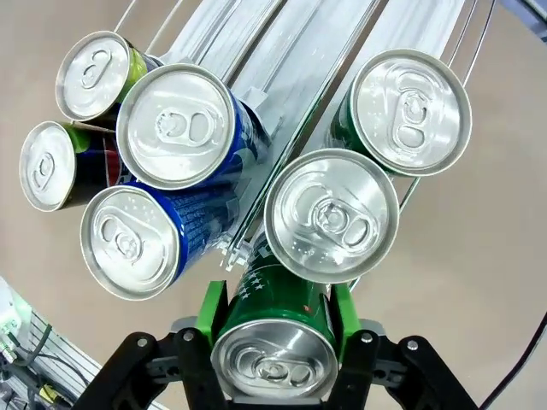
Let me know the depth of the surface at (479, 214).
A) 0.147 m B) 0.242 m
B
Tell me how far into the scene the surface at (25, 90) sits, measured from the camera.
A) 0.179 m B) 0.267 m C) 0.399 m
B
I need to know if the surface at (523, 126) is closer than 0.13 m to the camera.
A) Yes B) No
B
